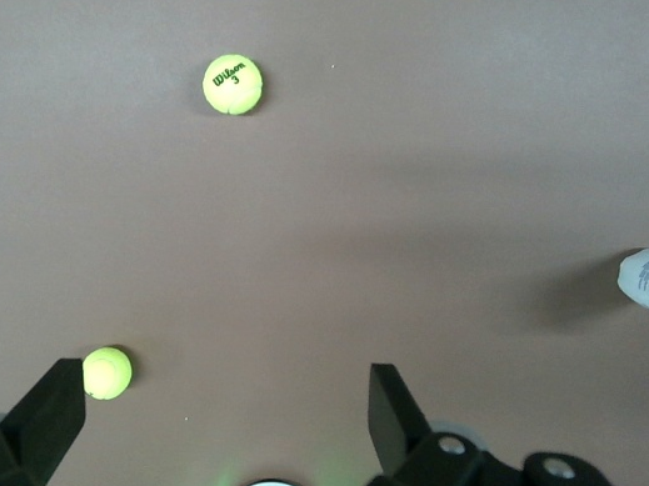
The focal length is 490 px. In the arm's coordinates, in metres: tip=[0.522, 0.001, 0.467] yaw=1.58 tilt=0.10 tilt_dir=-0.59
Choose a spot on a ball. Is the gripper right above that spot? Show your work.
Ball: pixel (233, 78)
Where the gripper would land: (269, 195)
Error right in the image ≈ -0.037 m
Error up in the image ≈ 0.141 m
Image right, in the arm's axes = (cos(yaw), sin(yaw)) = (cos(1.58), sin(1.58)) = (-0.009, 1.000)
Image up, in the arm's axes = (-sin(yaw), cos(yaw)) = (-1.000, -0.009)
Move = error right × image right + error up × image up = -0.037 × (-0.009, 1.000) + 0.141 × (-1.000, -0.009) = (-0.141, -0.038) m
New position = tip + move = (0.522, 0.001) + (-0.141, -0.038) = (0.381, -0.037) m
Length of the move = √((-0.141)² + (-0.038)²) = 0.146 m
Lined up (within 0.02 m)? 0.146 ≥ 0.02, so no
